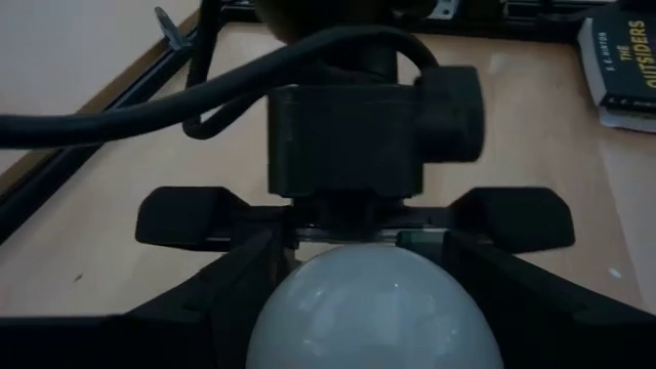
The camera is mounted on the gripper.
Less than 40 centimeters between the lens and the point at (x=587, y=255)?

yep

is the camera less than 20 centimeters away from the point at (x=72, y=175)

nope

How much is the distance from the point at (x=580, y=211) to the point at (x=293, y=51)?

approx. 24.3 centimeters

What's the distance from my viewpoint to the point at (x=189, y=261)?

approx. 23.1 centimeters

Depth reading at the point at (x=462, y=256)?

approx. 9.2 centimeters

how far the point at (x=570, y=193) from the point at (x=72, y=175)

approx. 40.8 centimeters

So how far away from us is the point at (x=293, y=51) in this picture?

approx. 9.5 centimeters

